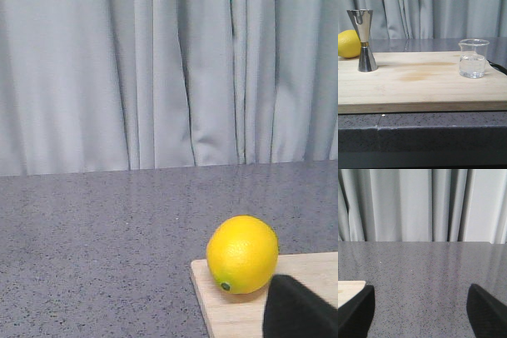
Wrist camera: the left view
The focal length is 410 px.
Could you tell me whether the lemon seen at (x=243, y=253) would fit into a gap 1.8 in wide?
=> No
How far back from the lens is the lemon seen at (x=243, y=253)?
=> Roughly 0.380 m
